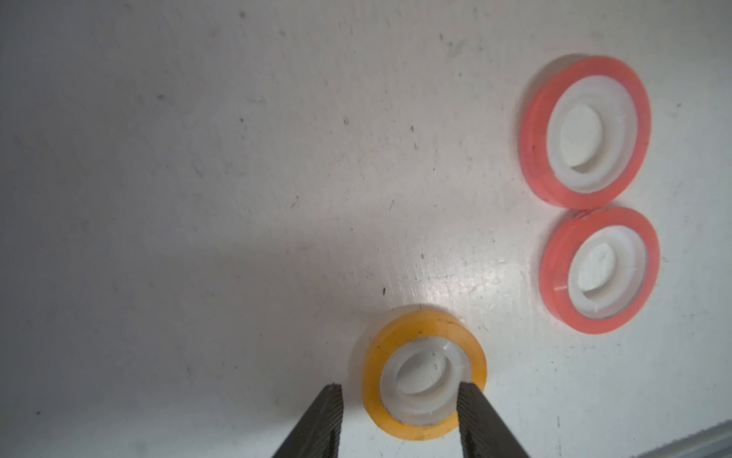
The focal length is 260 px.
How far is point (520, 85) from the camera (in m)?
0.100
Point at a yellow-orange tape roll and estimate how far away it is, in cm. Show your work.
Position in the image: (425, 329)
Endpoints: (383, 429), (458, 320)
Size in pixels = sqrt((458 - 383)^2 + (429 - 320)^2) = 132 px
True size ≈ 5.3 cm
Depth = focal length * true size / size in pixels = 260 * 5.3 / 132 = 10.4 cm
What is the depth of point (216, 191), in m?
0.091
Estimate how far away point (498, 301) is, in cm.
11.6
